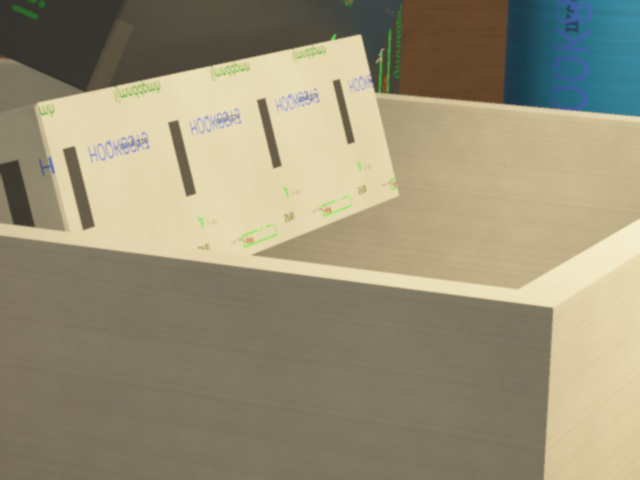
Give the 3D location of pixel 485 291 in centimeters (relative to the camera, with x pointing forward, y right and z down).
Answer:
(47.5, 3.7, 1.1)

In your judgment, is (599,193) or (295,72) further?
(599,193)

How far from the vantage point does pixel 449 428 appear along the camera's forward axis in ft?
1.564

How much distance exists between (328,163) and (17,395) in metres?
0.190

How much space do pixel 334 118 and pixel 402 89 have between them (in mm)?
3855

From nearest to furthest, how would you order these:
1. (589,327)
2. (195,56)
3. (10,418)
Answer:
1. (589,327)
2. (10,418)
3. (195,56)

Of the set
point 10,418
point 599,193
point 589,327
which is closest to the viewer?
point 589,327

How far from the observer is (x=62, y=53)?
591 mm

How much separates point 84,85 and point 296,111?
0.335 ft

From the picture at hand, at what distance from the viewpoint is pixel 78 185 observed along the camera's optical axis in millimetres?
550

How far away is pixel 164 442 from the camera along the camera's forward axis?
0.508 m

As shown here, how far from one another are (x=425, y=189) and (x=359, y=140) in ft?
0.254

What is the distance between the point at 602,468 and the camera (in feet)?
1.683

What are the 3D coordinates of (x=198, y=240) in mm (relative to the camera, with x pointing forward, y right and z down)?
(601, -34, 0)

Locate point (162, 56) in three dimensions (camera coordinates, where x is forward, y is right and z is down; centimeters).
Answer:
(61.8, -4.6, -5.3)

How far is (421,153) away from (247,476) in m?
0.298

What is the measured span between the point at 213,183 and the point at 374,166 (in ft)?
0.373

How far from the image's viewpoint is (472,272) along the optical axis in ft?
2.558

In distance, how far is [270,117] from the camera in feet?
2.149

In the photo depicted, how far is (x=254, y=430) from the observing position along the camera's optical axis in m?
0.497

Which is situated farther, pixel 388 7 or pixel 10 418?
pixel 388 7

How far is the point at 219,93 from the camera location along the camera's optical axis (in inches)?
24.73
